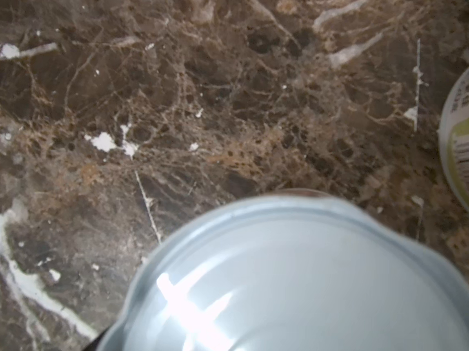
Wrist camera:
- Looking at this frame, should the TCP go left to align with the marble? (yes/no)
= yes
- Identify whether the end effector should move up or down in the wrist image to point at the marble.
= up
